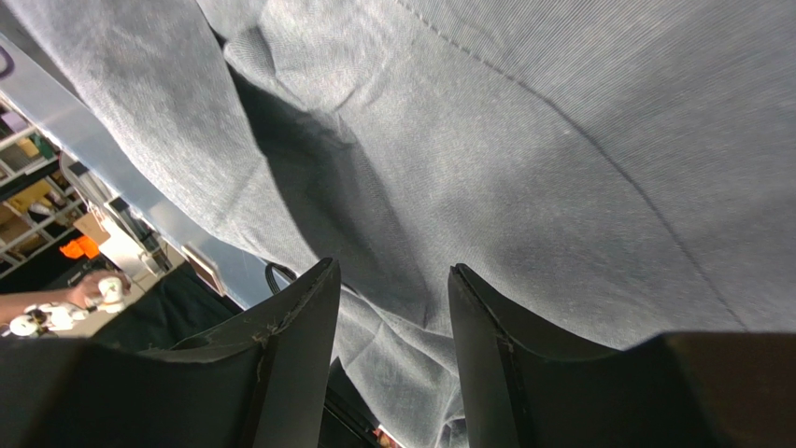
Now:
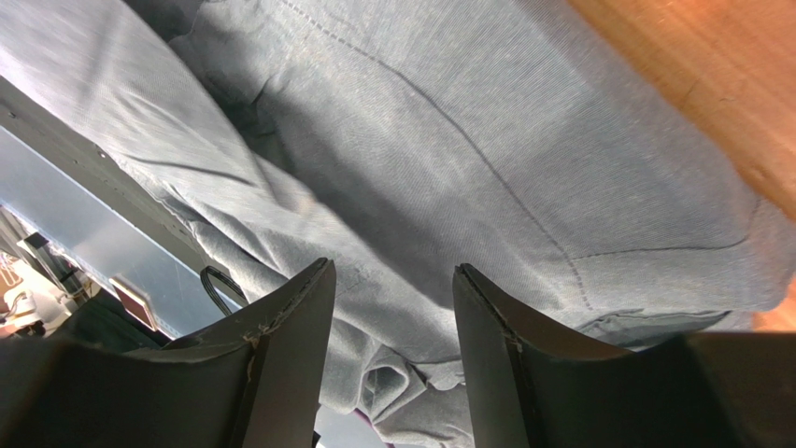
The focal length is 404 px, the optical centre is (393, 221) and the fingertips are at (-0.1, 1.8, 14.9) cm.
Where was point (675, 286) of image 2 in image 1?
out of view
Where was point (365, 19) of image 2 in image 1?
[511, 23]
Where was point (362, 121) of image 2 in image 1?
[475, 156]
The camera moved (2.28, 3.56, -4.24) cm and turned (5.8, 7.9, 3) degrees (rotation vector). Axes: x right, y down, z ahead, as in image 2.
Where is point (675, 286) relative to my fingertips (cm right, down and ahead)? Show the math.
Same point in image 1: out of view, so can't triangulate
Depth by eye ≈ 13.5 cm
Right of the camera = (x − centre x) × depth ÷ focal length = (675 − 393) × 13.5 ÷ 404 = 9.4 cm
Down from the camera = (y − centre y) × depth ÷ focal length = (286 − 221) × 13.5 ÷ 404 = 2.2 cm
Offset = (right, down, depth) − fingertips = (9.4, 2.2, 13.5) − (-0.1, 1.8, 14.9) = (9.5, 0.4, -1.4) cm
Between the fingers? no
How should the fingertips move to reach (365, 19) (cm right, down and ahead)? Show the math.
Same point in image 1: (511, 23)
Lens distortion: small
Corrected for the turn = (511, 23) rotated by (-5.8, -7.9, -3) degrees = (440, 72)
Parallax in x = 440 − 365 = 75 px
Pixels from centre = 440 − 393 = 47 px
Depth = (focal length × move right − pixels from centre × move ahead) ÷ parallax = (404 × 2.28 − 47 × (-4.24)) ÷ 75 = (921.12 − (-199.28)) ÷ 75 = 1120.4 ÷ 75 = 14.9 cm
Right of the camera = (x − centre x) × depth ÷ focal length = (365 − 393) × 14.9 ÷ 404 = -1.0 cm
Down from the camera = (y − centre y) × depth ÷ focal length = (19 − 221) × 14.9 ÷ 404 = -7.5 cm
Offset = (right, down, depth) − fingertips = (-1.0, -7.5, 14.9) − (-0.1, 1.8, 14.9) = (-0.9, -9.3, 0.0) cm
Between the fingers? no
